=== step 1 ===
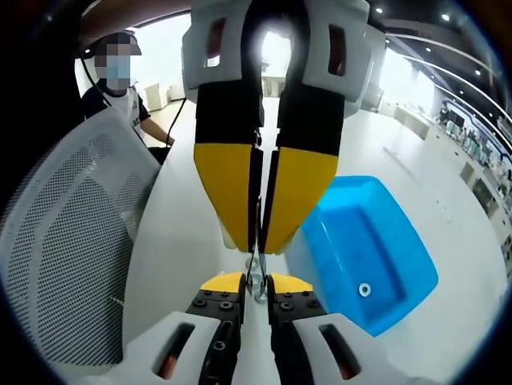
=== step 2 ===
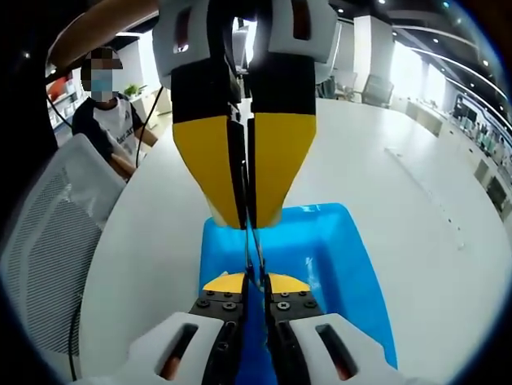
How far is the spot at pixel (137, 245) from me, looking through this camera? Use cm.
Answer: approximately 17.3 centimeters
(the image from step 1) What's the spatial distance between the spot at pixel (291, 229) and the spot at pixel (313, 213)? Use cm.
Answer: approximately 10.4 centimeters
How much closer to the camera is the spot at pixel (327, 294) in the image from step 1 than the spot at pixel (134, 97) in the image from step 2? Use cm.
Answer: 233.2 centimeters
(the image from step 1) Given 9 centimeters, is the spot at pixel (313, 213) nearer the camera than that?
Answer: no
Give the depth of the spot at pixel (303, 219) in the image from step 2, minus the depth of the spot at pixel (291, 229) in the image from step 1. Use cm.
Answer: 7.6 centimeters
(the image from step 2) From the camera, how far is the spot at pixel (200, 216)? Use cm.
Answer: approximately 20.6 centimeters
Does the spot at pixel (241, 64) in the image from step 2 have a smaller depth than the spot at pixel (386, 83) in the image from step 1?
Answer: yes
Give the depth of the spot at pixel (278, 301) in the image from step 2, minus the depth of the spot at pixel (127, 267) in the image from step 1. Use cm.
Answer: -9.6 centimeters
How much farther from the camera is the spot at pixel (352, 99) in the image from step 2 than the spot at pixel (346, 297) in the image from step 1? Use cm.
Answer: 215.9 centimeters
